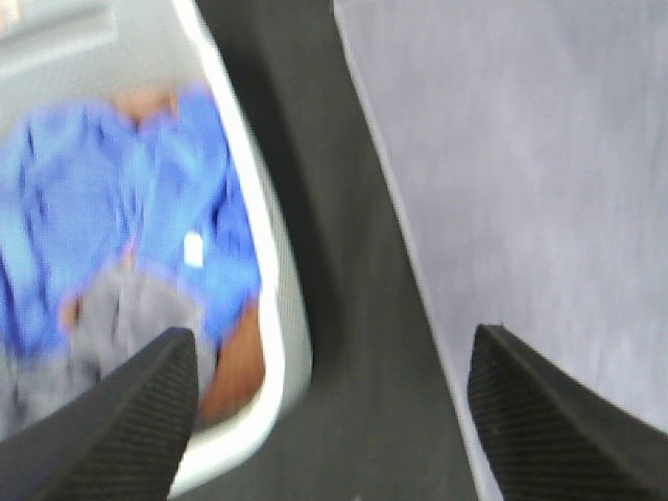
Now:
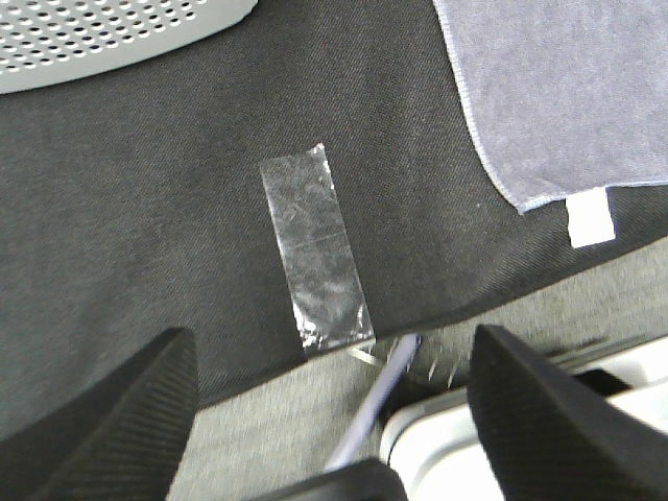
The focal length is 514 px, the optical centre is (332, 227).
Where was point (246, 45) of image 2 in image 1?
[300, 444]
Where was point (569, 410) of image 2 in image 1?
on the gripper
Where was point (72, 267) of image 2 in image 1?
out of view
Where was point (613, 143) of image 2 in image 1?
out of view
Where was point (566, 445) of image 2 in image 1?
on the gripper
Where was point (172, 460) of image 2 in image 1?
on the gripper
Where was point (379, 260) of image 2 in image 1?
out of view
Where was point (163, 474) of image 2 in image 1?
on the gripper
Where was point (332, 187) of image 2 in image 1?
out of view
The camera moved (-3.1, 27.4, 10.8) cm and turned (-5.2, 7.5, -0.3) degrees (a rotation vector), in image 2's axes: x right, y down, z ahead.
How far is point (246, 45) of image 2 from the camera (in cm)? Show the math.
Match in image 1: (300, 444)
Lens distortion: small
Corrected for the turn = (300, 444) rotated by (5.2, -7.5, 0.3) degrees = (233, 394)
Parallax in y = 394 - 45 = 349 px
Pixels from centre = 394 - 227 = 167 px
Depth = (focal length × move down - pixels from centre × move ahead) / parallax = (514 × 27.4 - 167 × 10.8) / 349 = (14083.6 - 1803.6) / 349 = 12280 / 349 = 35.2 cm
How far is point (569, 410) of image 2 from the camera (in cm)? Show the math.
Match in image 1: it moves with the camera, so can't triangulate
Estimated depth ≈ 8.2 cm
